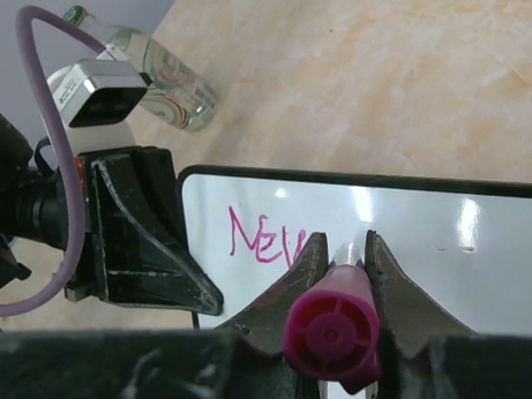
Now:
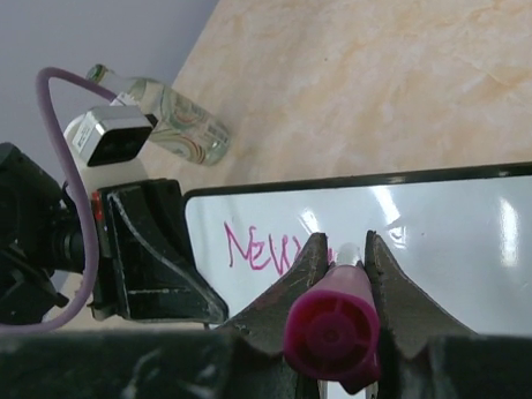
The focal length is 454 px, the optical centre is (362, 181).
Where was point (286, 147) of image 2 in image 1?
[282, 120]
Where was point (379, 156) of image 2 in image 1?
[386, 143]
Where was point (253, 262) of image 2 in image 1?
[260, 254]
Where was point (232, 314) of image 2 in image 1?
[229, 307]
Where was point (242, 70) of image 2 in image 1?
[234, 31]
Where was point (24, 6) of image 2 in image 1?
out of view
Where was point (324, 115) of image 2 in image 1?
[327, 92]
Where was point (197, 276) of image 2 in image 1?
[190, 260]
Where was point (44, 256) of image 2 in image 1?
[6, 222]
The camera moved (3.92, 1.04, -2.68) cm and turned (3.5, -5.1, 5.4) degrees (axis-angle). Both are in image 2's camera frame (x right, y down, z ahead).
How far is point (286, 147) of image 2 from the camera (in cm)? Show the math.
Same point in image 1: (282, 120)
Lens distortion: small
With the camera's turn undone = (282, 120) rotated by (-3.5, 5.1, -5.4) degrees = (319, 154)
Shift in x = 319 - 286 = 33 px
Pixels from centre = 319 - 362 = -43 px
Depth = (focal length * move right - pixels from centre * move ahead) / shift = (454 * 3.92 - (-43) * (-2.68)) / 33 = (1779.68 - 115.24) / 33 = 1664.44 / 33 = 50.4 cm
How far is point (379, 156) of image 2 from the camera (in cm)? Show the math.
Same point in image 1: (386, 143)
Lens distortion: small
With the camera's turn undone = (386, 143) rotated by (-3.5, 5.1, -5.4) degrees = (424, 167)
Shift in x = 424 - 379 = 45 px
Pixels from centre = 424 - 362 = 62 px
Depth = (focal length * move right - pixels from centre * move ahead) / shift = (454 * 3.92 - 62 * (-2.68)) / 45 = (1779.68 - (-166.16)) / 45 = 1945.84 / 45 = 43.2 cm
